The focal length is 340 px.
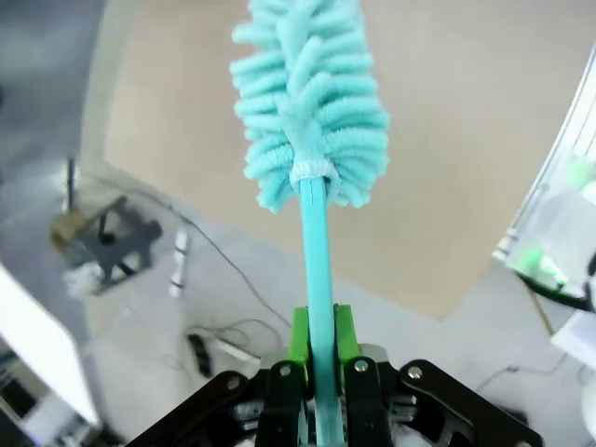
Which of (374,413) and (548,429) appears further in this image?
(548,429)

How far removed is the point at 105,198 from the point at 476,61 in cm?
190.4

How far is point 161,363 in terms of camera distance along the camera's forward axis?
83.97 inches

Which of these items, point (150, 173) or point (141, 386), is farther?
point (141, 386)

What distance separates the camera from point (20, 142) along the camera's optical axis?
5.868 feet

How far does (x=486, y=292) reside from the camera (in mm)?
1256

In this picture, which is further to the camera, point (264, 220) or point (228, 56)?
point (264, 220)

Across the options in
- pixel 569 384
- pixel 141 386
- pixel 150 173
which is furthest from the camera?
pixel 141 386

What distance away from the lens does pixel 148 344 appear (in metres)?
2.089

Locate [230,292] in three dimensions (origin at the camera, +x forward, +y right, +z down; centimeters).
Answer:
(167.7, -36.1, 32.3)

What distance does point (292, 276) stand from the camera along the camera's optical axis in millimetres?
1542

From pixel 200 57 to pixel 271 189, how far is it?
0.353 m

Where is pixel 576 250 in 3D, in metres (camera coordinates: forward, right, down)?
(0.371, 0.397, 0.030)

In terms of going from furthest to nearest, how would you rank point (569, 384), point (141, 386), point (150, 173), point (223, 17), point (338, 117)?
point (141, 386)
point (569, 384)
point (150, 173)
point (223, 17)
point (338, 117)

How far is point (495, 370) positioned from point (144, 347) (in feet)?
7.223

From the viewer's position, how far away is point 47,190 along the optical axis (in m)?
1.857

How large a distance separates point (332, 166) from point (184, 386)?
247.8cm

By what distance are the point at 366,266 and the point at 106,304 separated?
2.232 meters

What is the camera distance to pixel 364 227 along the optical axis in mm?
430

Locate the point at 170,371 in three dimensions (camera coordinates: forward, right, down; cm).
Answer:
(212.8, -92.3, 100.2)

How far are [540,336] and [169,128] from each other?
166.5cm

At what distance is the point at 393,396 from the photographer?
0.097 m

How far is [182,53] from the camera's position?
39.9 cm
